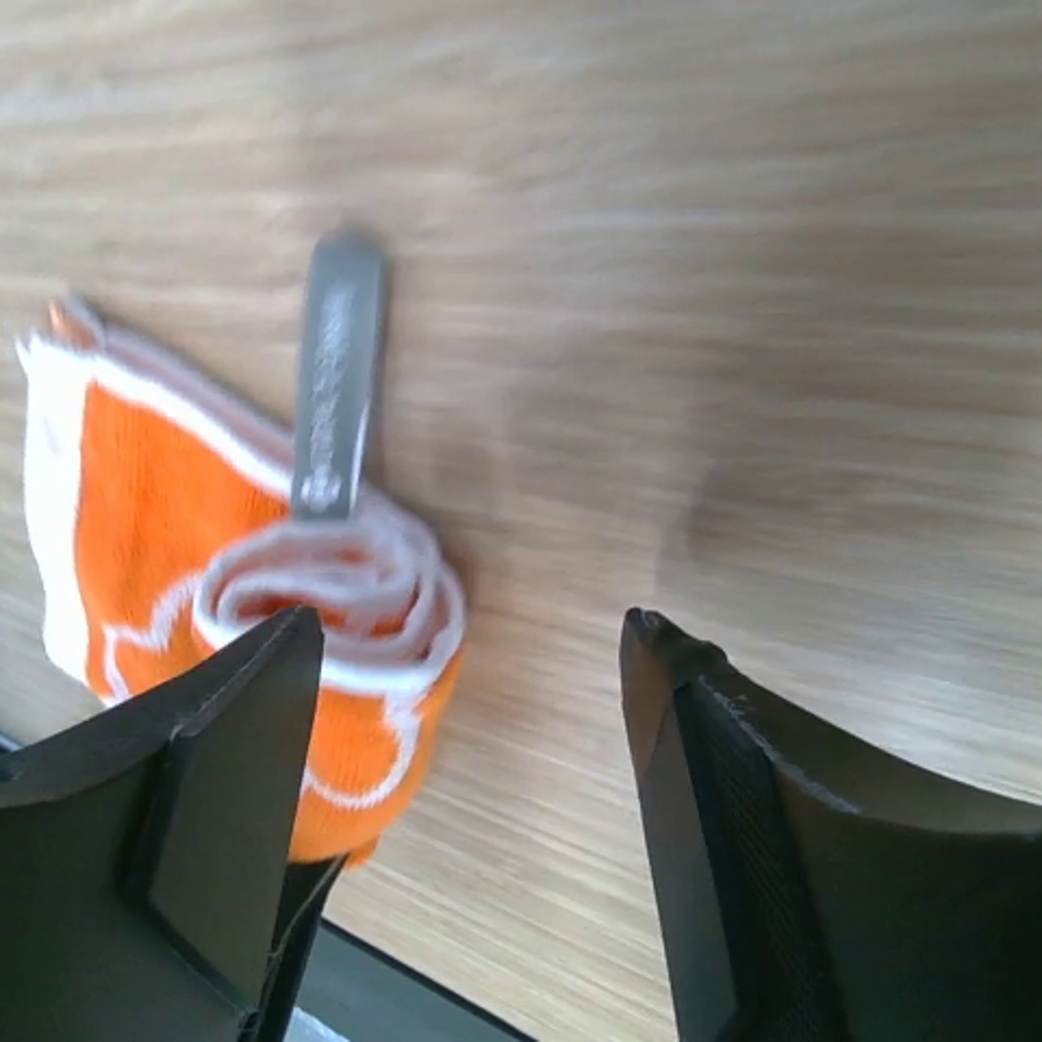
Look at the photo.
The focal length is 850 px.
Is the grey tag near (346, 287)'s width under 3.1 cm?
Yep
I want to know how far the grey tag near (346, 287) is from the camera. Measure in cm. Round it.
16
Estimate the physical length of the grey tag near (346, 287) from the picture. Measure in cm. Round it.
6
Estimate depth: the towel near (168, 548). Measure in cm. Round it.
22
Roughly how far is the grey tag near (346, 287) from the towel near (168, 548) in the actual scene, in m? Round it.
0.10
